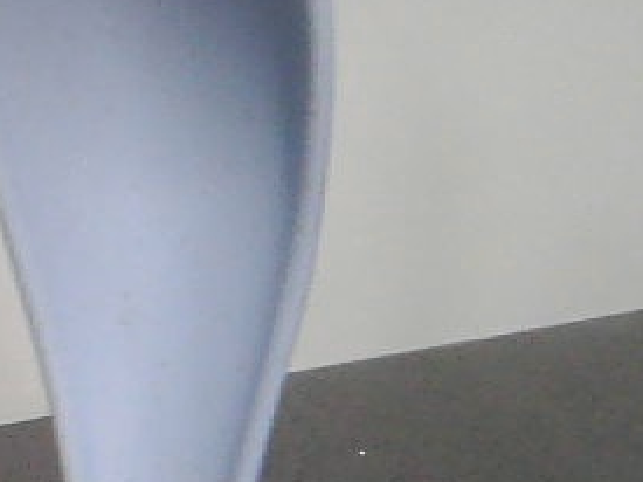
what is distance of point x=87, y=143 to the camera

Around 12.1 cm.

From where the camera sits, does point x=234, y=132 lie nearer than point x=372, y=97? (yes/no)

Yes.

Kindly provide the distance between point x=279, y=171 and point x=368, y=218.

Around 70.7 cm.

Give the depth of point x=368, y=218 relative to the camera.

Around 82.4 cm.

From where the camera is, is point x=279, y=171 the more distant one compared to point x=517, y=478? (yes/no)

No.

